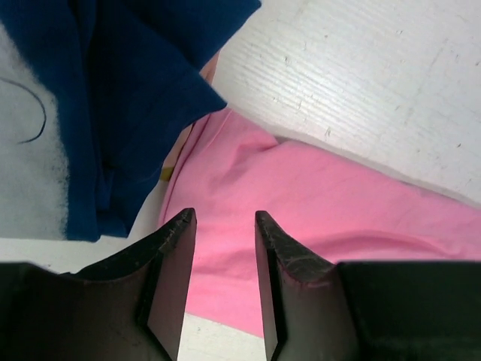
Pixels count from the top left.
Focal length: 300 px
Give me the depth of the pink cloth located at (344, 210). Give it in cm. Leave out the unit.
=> 25.7
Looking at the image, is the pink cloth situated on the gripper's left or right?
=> right
